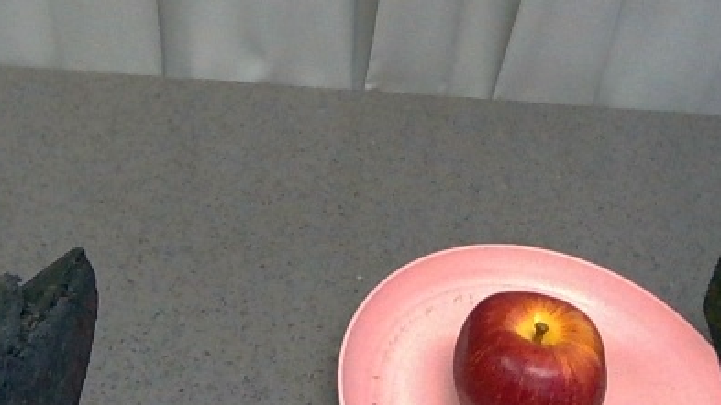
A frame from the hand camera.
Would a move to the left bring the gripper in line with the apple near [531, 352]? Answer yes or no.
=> No.
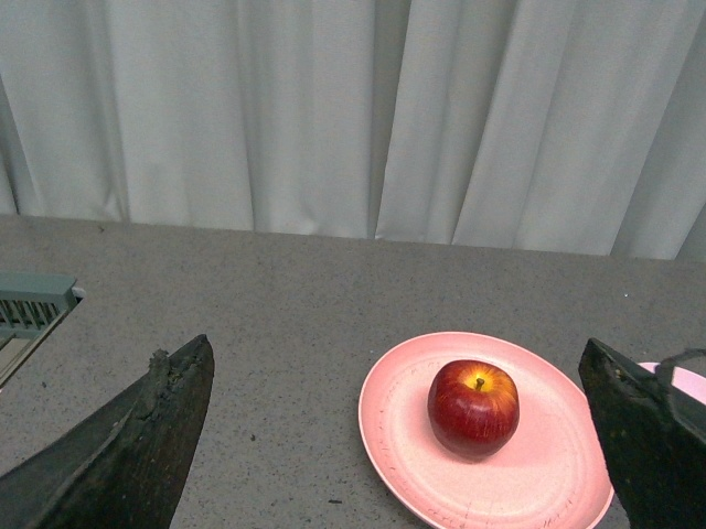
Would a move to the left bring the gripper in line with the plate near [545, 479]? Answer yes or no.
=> No.
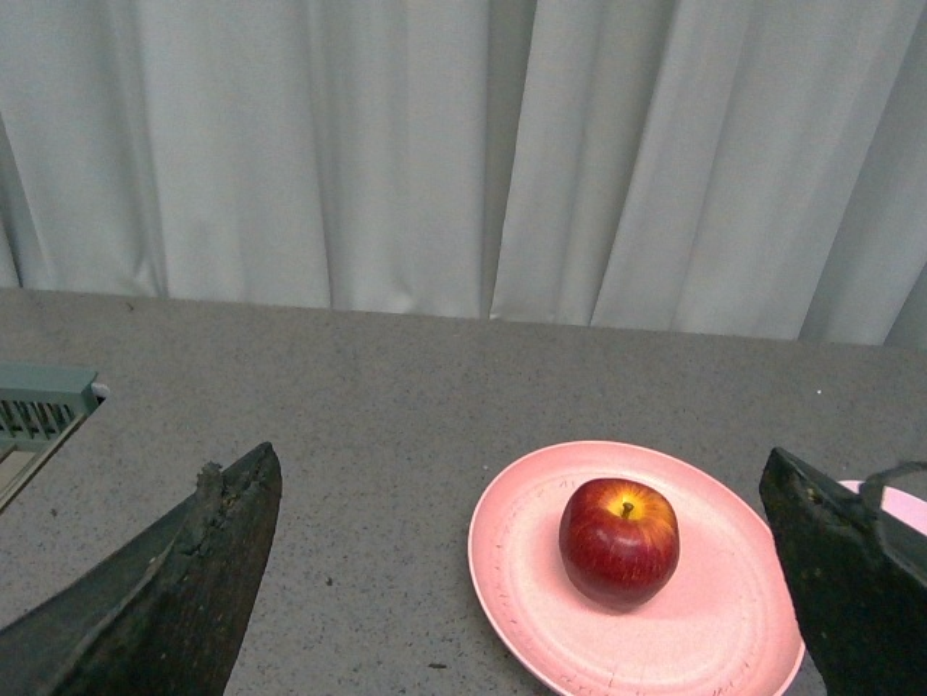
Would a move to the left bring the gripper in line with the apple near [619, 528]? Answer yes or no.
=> No.
